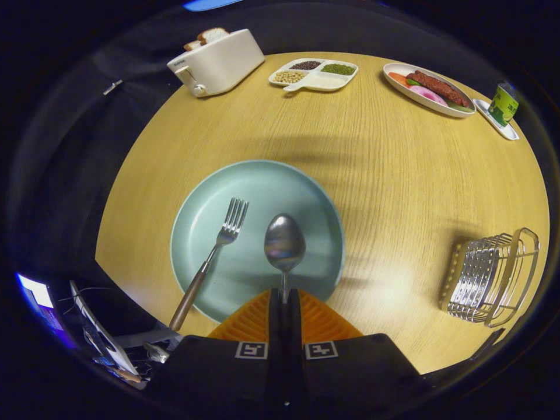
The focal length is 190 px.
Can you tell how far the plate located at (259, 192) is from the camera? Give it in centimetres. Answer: Around 22.1 cm.
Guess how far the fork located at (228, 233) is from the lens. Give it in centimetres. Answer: About 21.6 cm from the camera.
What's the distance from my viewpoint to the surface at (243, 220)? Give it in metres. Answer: Roughly 0.217 m.
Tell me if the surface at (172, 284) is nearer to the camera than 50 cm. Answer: yes
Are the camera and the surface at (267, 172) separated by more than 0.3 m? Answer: no
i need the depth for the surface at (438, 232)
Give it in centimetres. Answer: About 15.7 cm.
